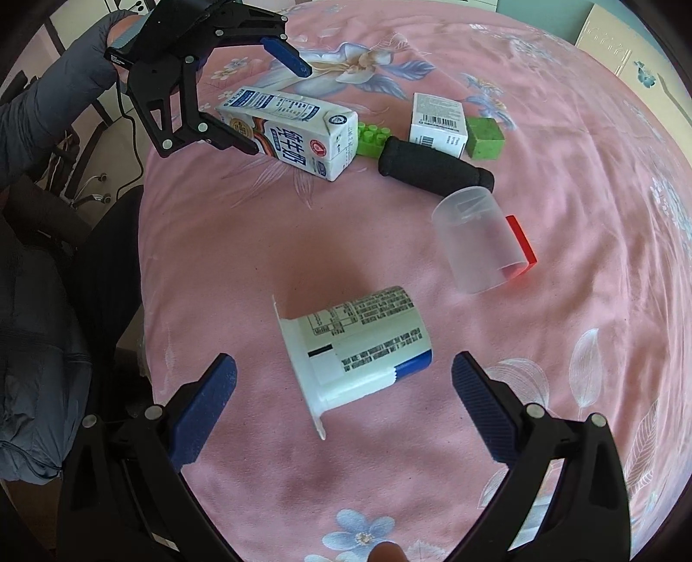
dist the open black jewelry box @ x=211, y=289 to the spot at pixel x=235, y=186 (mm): Can't see any open black jewelry box
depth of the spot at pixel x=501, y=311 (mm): 151
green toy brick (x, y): x=370, y=138
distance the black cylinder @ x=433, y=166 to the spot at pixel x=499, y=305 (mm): 105
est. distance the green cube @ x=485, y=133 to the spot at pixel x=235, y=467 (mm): 310
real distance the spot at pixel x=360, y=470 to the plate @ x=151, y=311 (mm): Not visible
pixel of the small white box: x=437, y=118
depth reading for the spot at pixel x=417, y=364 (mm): 112
